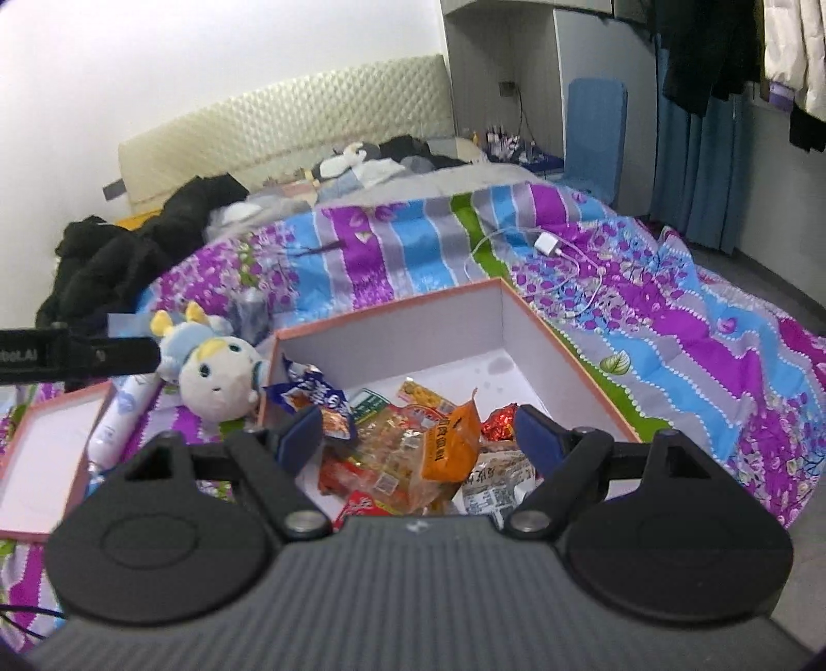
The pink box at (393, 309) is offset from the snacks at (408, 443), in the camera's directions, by 2 cm left, 14 cm up and 10 cm forward.
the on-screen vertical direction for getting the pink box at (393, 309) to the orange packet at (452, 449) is down
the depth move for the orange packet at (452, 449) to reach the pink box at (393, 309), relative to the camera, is farther
